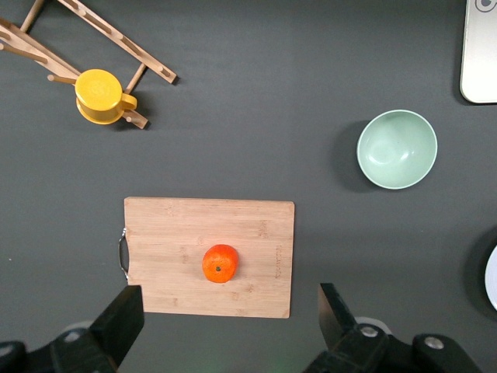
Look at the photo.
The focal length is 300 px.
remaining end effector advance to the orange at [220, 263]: 14 inches
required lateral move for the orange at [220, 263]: Left
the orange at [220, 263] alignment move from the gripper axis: Left 2 inches; down 4 inches
